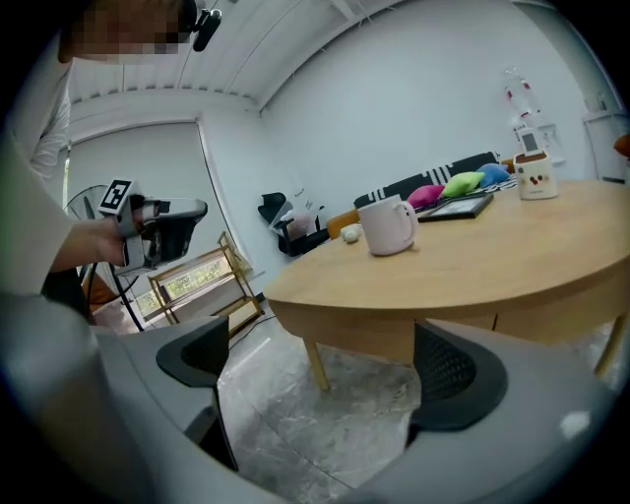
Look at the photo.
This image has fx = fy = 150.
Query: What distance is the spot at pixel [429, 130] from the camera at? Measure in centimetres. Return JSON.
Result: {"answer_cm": 97.9}
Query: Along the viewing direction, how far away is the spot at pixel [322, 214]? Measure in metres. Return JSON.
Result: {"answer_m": 2.041}
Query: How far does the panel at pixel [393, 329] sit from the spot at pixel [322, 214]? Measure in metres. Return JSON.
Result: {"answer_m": 1.990}
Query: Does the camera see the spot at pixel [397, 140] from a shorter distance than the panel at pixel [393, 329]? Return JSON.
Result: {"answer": false}
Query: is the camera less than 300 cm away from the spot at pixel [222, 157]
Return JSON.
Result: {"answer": true}
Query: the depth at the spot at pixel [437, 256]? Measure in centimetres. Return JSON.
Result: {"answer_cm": 16.0}
